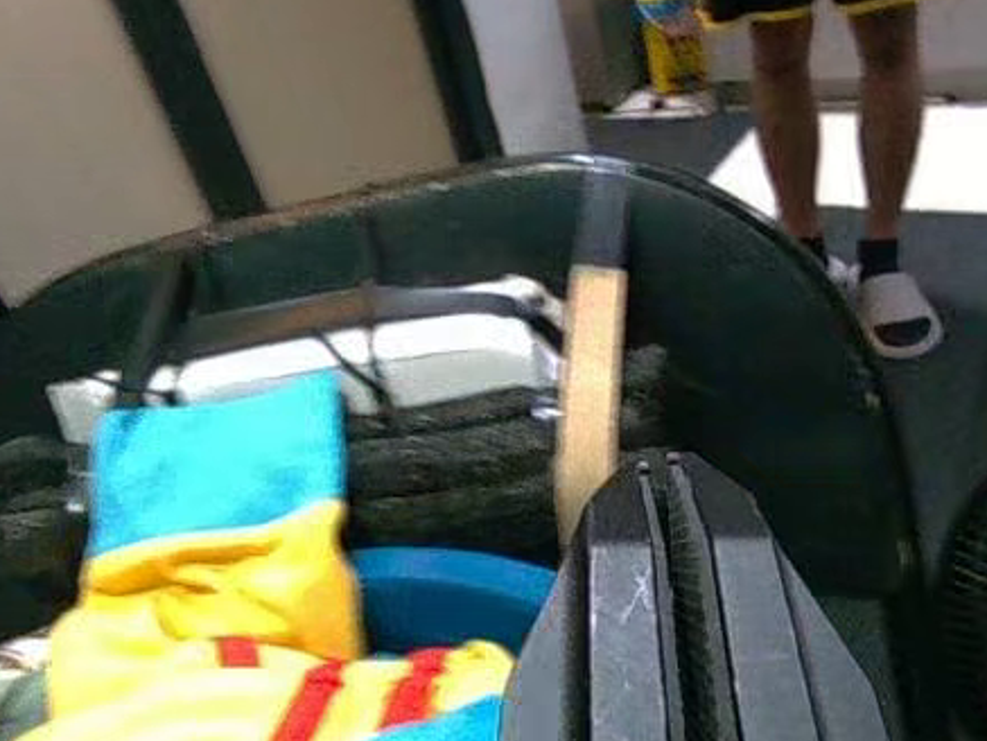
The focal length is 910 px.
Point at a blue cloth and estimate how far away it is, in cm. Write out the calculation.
Pixel: (168, 464)
Opposite edges: (94, 484), (341, 439)
Size in pixels = √((341 − 94)² + (484 − 439)²) = 251 px
Actual size ≈ 8.6 cm
Depth = focal length × actual size / size in pixels = 910 × 8.6 / 251 = 31.2 cm
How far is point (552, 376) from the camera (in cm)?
31.4
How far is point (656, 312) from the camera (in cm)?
34.0
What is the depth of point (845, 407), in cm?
33.8
